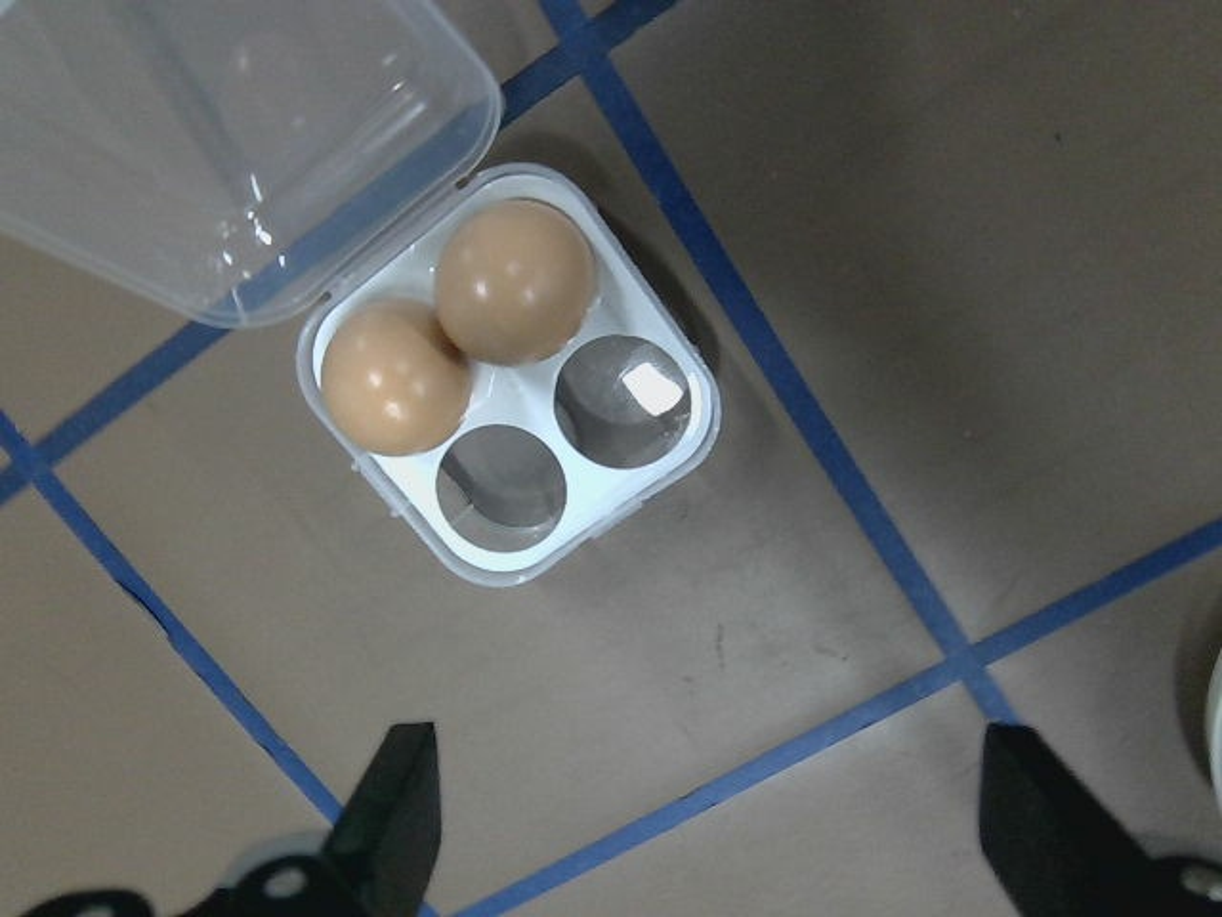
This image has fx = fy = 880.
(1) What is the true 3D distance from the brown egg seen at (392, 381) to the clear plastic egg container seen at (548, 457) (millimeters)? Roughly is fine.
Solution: 65 mm
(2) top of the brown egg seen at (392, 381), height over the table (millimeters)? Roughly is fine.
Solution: 59 mm
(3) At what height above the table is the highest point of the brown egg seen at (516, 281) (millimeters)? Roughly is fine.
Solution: 57 mm
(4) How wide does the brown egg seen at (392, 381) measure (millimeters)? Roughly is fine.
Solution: 38 mm
